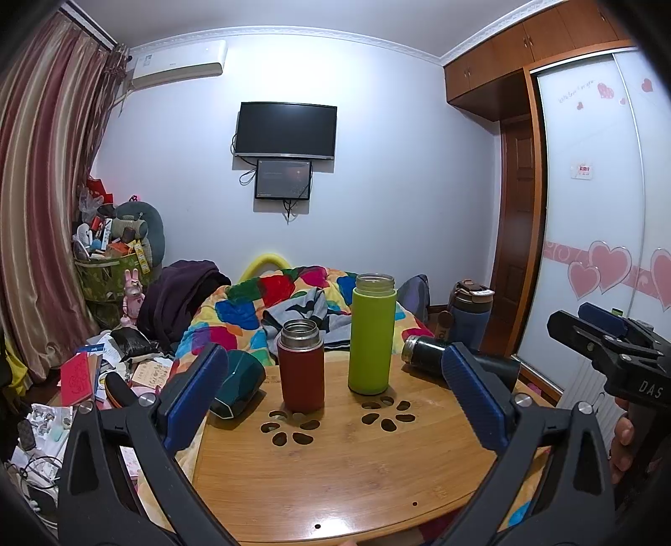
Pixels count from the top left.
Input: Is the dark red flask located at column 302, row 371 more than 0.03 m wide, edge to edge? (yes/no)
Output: Yes.
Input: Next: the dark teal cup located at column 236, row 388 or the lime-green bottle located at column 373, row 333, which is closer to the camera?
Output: The dark teal cup.
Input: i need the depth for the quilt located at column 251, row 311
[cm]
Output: 88.0 cm.
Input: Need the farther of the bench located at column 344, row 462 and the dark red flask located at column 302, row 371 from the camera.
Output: The dark red flask.
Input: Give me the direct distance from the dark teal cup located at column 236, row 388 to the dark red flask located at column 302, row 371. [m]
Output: 0.092 m.
